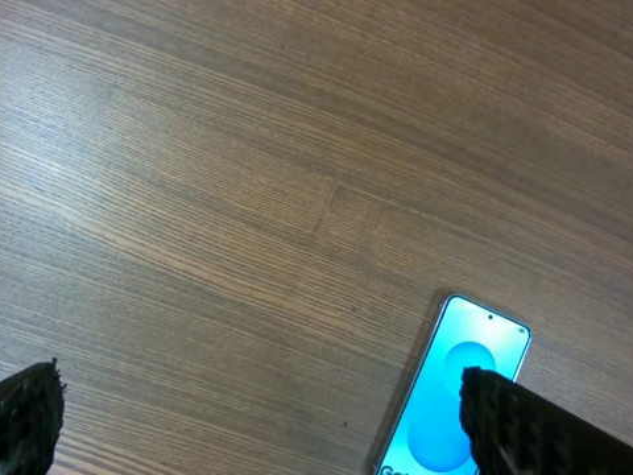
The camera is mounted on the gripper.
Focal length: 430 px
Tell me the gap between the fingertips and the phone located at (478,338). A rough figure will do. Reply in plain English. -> 26 cm away.
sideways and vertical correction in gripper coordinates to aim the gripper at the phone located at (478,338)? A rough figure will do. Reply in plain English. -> It's 15 cm to the right and 13 cm down in the gripper's frame.
